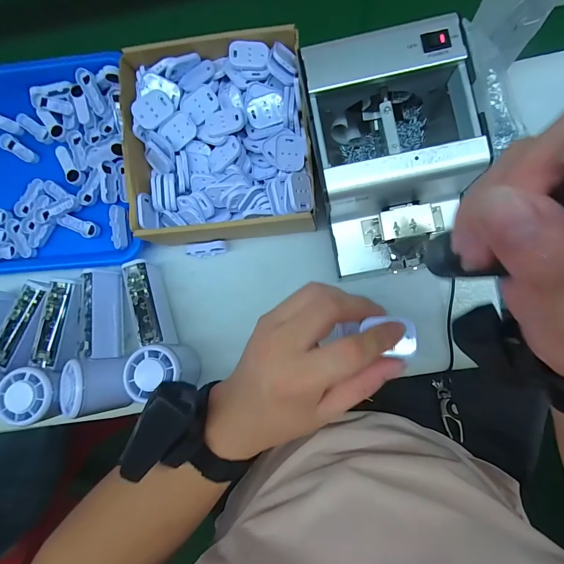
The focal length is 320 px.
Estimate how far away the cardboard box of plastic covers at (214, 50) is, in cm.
35.1
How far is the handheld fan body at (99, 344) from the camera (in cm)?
34.1
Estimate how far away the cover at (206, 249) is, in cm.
37.7
